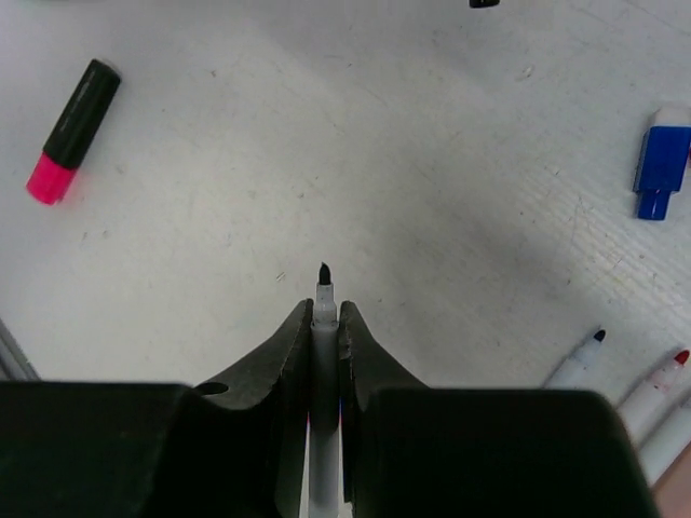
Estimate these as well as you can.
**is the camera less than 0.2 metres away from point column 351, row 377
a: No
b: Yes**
b

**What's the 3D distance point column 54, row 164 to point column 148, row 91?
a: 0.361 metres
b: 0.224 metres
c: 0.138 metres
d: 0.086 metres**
d

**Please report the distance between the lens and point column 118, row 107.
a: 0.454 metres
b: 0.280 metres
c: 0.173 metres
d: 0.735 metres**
b

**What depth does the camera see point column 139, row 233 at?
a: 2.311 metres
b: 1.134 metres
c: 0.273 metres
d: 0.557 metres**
c

